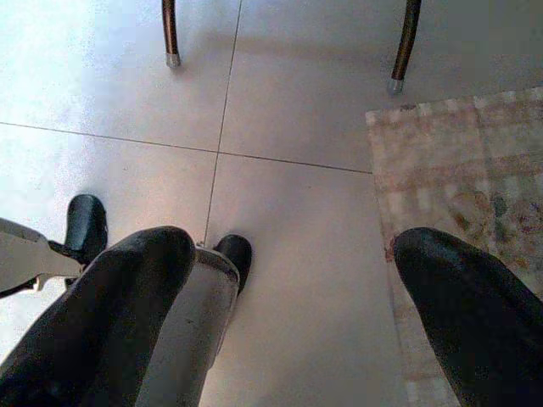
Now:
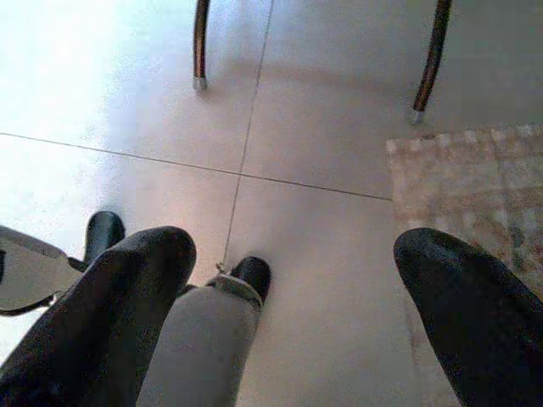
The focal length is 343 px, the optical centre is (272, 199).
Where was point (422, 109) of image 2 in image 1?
[400, 78]
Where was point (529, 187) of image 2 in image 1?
[511, 156]
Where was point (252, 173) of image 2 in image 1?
[230, 150]
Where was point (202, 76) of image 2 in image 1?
[175, 53]
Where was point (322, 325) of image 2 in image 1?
[305, 299]
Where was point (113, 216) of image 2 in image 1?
[93, 199]
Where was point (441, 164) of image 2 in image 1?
[422, 134]
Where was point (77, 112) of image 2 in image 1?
[51, 94]
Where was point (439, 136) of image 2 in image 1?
[419, 105]
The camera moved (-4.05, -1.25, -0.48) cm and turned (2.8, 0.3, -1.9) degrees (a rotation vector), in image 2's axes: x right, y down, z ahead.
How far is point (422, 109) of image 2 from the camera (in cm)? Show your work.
Same point in image 1: (400, 78)
Lens distortion: small
With the camera's turn undone = (400, 78) rotated by (-2.8, -0.3, 1.9) degrees = (400, 101)
Parallax in x = 400 - 422 = -22 px
Pixels from centre = 400 - 272 = 128 px
Depth = (focal length * move right - pixels from centre * move ahead) / parallax = (343 * (-4.05) - 128 * (-0.48)) / (-22) = (-1389.15 - (-61.44)) / (-22) = -1327.71 / (-22) = 60.4 cm
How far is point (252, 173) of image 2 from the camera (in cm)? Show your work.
Same point in image 1: (230, 150)
Lens distortion: small
With the camera's turn undone = (230, 150) rotated by (-2.8, -0.3, 1.9) degrees = (230, 166)
Parallax in x = 230 - 252 = -22 px
Pixels from centre = 230 - 272 = -42 px
Depth = (focal length * move right - pixels from centre * move ahead) / parallax = (343 * (-4.05) - (-42) * (-0.48)) / (-22) = (-1389.15 - 20.16) / (-22) = -1409.31 / (-22) = 64.1 cm
